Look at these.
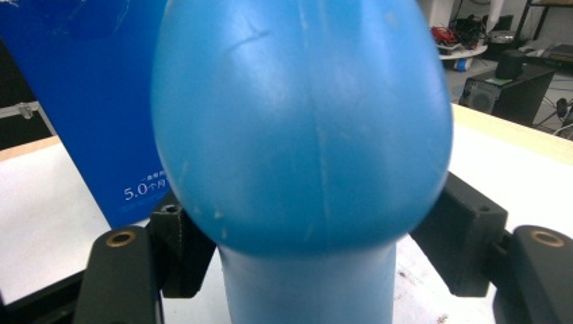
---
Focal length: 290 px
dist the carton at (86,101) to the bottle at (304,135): 7.5 inches.
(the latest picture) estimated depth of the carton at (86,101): 7.2 inches.
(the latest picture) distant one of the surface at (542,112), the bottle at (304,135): The surface at (542,112).
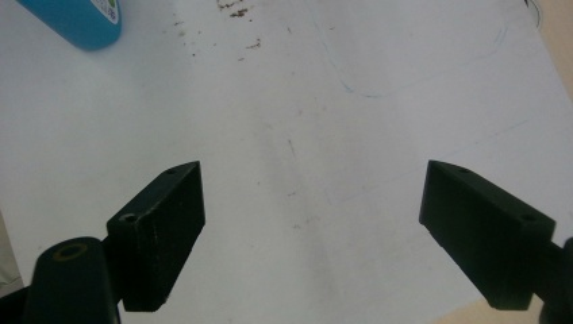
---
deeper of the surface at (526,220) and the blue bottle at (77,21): The blue bottle at (77,21).
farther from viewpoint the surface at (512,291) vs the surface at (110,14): The surface at (110,14).
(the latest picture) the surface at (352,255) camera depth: 9.6 inches.
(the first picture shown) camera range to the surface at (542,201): 9.0 inches.
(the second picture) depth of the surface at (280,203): 9.7 inches.
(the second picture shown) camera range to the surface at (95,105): 9.7 inches.
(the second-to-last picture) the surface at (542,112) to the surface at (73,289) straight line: 80.1 inches.
